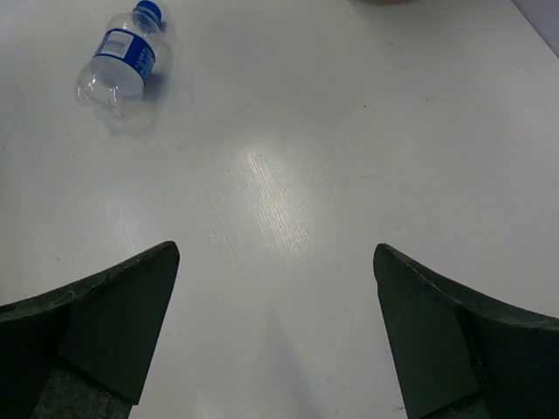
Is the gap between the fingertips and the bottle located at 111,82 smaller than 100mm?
No.
